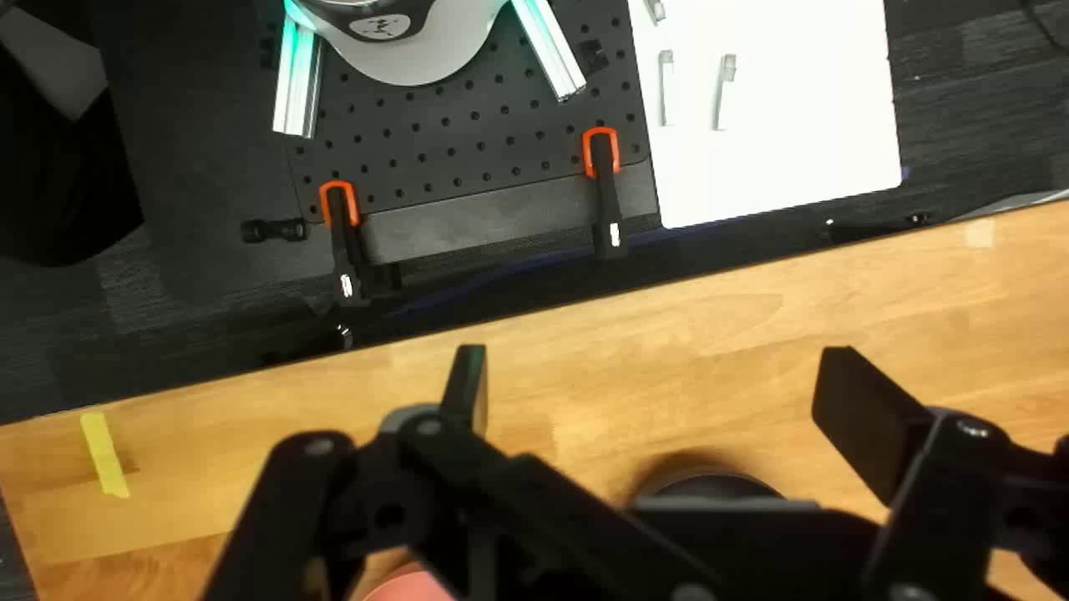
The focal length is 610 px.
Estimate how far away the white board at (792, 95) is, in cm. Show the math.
Actual size ≈ 20.5 cm
Edge pixels: (646, 114), (891, 83)
Apparent size = √((891 − 646)² + (114 − 83)²) = 247 px
Distance from the camera = focal length × actual size / apparent size = 610 × 20.5 / 247 = 50.6 cm
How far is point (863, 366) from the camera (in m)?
0.142
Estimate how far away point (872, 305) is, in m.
0.547
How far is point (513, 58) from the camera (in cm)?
52.6
